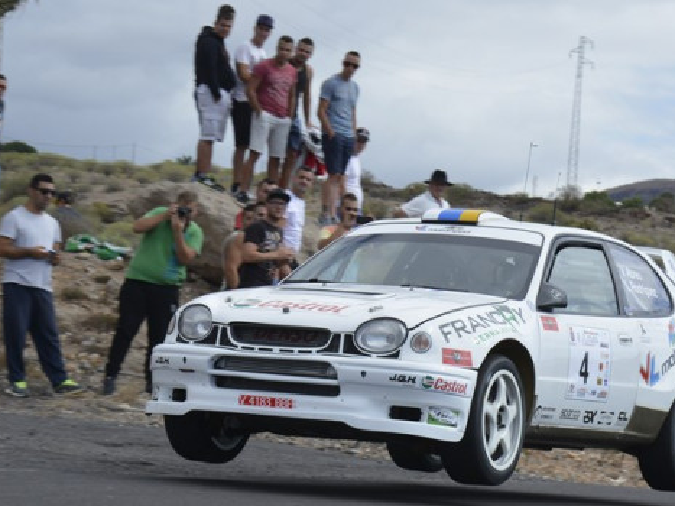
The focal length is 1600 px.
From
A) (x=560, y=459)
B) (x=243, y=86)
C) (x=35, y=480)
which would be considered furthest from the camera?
(x=243, y=86)

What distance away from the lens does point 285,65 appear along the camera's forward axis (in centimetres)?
1757

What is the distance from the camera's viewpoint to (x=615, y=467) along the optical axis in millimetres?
14928

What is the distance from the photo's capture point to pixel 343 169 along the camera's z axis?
1819cm

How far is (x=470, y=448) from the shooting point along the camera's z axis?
8.34 metres

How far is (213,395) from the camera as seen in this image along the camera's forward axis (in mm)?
8622

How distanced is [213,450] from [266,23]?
9.16 meters

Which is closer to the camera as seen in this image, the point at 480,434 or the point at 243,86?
the point at 480,434

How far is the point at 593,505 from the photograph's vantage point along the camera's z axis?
9989 mm

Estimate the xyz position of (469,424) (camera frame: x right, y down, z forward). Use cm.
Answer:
(68, 89, 832)

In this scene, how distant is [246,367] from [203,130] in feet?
30.8

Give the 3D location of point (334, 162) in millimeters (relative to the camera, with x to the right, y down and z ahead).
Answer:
(-33, -1018, 18032)

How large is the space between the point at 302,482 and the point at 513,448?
1435 mm

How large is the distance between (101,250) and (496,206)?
2650cm

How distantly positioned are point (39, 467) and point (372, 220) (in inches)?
129

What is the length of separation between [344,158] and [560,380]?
29.7 ft

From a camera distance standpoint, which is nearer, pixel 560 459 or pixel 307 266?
pixel 307 266

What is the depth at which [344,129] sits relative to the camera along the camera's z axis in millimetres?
18000

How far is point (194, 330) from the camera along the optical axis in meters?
8.86

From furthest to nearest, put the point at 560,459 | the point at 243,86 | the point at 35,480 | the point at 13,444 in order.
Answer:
the point at 243,86 > the point at 560,459 > the point at 13,444 > the point at 35,480

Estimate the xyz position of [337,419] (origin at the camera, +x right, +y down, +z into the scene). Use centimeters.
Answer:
(0, 86, 828)

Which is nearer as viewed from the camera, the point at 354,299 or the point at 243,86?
the point at 354,299

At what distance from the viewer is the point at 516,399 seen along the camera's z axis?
8868 mm
